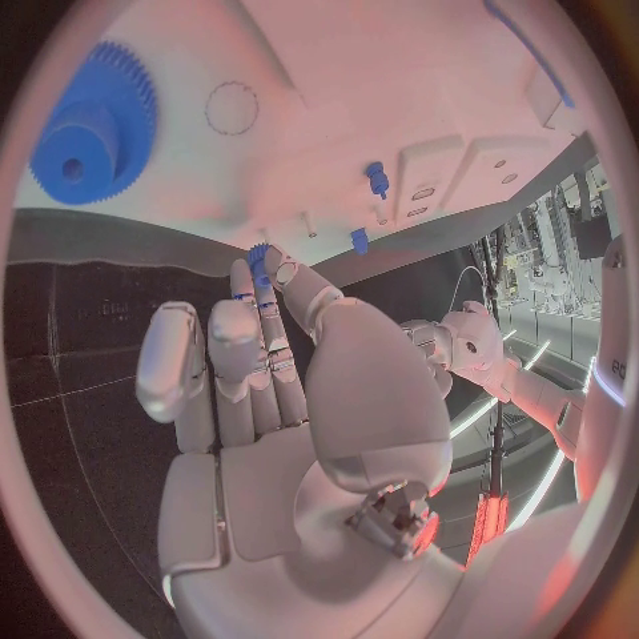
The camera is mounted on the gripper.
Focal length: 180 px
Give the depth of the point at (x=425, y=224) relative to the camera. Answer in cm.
24.4 cm.

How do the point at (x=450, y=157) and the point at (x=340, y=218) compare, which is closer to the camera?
The point at (x=450, y=157).

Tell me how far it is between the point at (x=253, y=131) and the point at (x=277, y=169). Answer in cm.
3.1 cm.

